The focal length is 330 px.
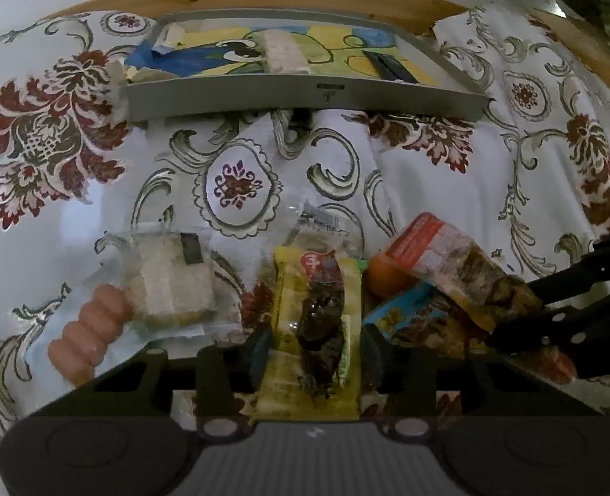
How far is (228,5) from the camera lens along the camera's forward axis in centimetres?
35.8

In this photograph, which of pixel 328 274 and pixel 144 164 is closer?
pixel 328 274

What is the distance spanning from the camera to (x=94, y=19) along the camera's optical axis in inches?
9.63

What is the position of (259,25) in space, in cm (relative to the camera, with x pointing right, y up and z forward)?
(-6.7, 31.8, 38.7)

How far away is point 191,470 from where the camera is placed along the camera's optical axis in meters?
0.045

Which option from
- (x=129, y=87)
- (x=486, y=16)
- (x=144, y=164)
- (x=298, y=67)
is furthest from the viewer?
(x=486, y=16)

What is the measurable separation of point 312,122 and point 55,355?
260 millimetres

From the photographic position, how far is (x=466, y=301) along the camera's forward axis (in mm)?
168

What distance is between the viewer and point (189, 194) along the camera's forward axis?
213 millimetres

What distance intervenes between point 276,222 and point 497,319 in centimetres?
14.6

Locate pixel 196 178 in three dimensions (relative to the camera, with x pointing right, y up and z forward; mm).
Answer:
(-76, 48, 216)

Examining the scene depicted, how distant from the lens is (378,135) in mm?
266

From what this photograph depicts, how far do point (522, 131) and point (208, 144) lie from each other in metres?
0.339

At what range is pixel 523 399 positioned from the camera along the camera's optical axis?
60 mm

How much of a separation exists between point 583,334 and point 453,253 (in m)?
0.097

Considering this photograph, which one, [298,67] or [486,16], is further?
[486,16]

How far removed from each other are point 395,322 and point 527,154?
273mm

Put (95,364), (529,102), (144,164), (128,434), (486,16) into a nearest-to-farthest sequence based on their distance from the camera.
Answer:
(128,434), (95,364), (144,164), (529,102), (486,16)

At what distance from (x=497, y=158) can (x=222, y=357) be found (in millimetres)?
298

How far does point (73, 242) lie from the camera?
18.2 centimetres

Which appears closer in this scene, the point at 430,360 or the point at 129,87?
the point at 430,360

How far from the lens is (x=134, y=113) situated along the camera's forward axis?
0.752ft

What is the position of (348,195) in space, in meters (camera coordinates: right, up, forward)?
(0.030, 0.036, 0.220)
